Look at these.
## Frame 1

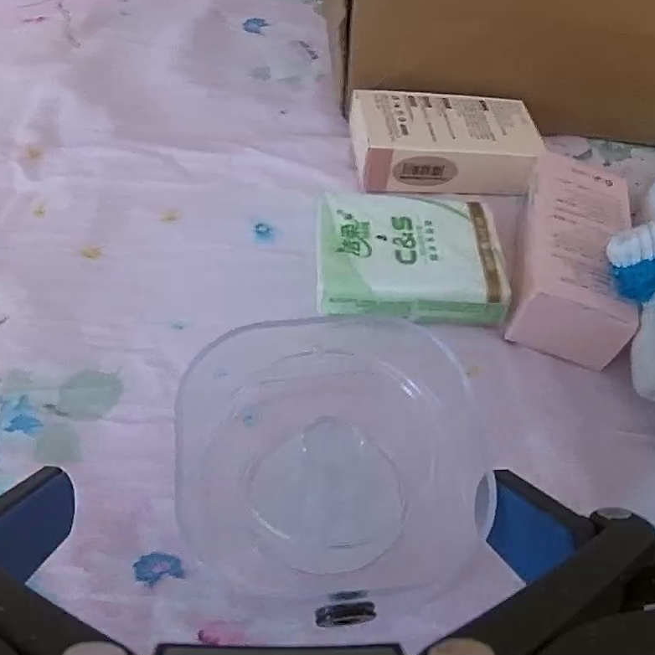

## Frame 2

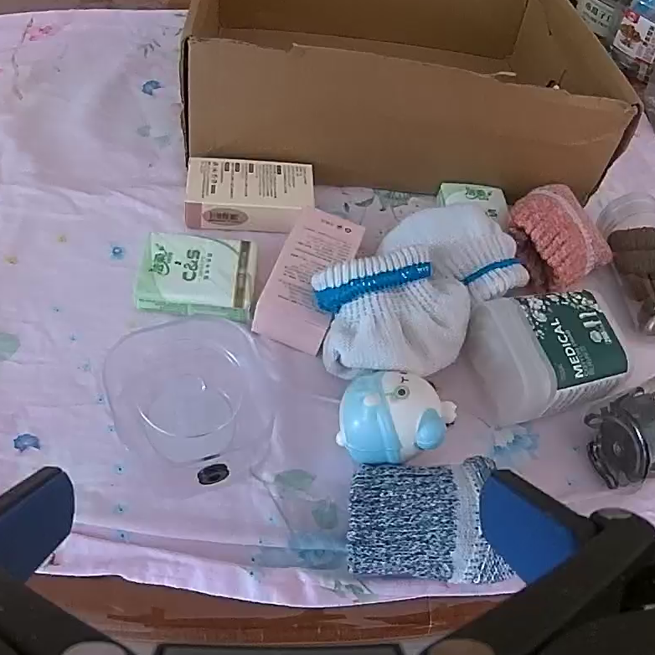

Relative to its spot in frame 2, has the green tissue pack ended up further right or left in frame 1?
right
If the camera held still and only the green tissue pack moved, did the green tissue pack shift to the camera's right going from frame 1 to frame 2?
no
